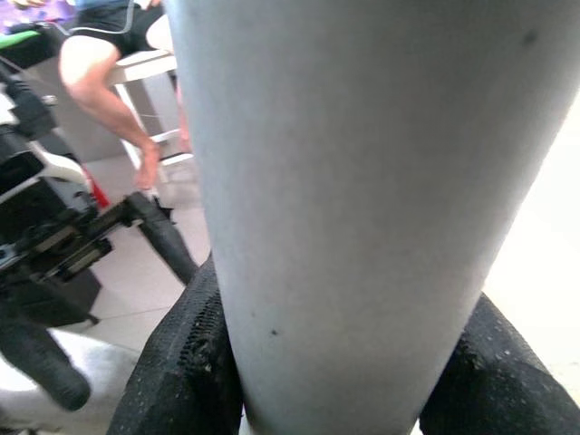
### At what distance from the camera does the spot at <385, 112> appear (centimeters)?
3.9 cm.

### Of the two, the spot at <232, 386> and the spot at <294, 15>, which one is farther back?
The spot at <232, 386>.

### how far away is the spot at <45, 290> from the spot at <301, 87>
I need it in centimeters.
20.8 cm.

